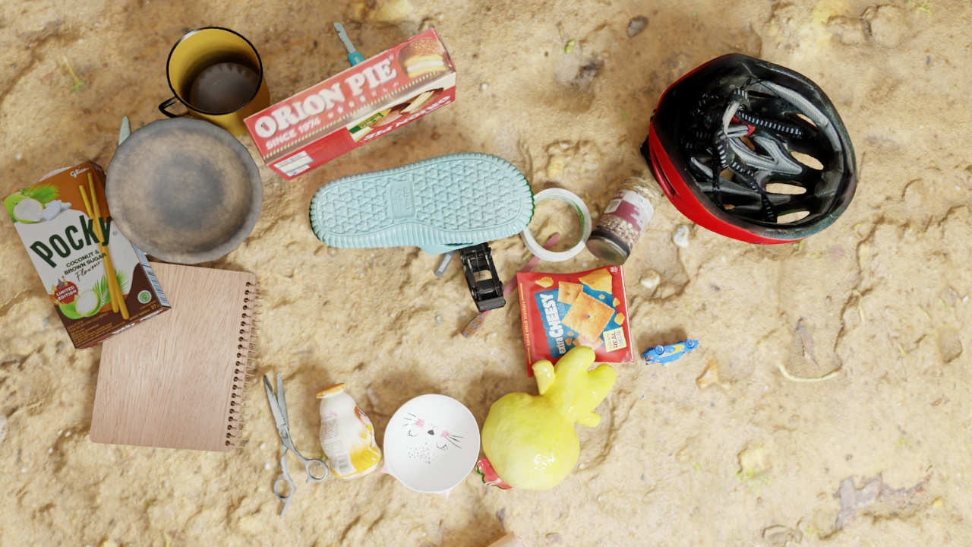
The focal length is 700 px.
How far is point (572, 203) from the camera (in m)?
0.890
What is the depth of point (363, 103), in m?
0.782
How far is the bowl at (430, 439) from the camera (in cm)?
84.1
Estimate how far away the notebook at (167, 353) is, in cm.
81.6
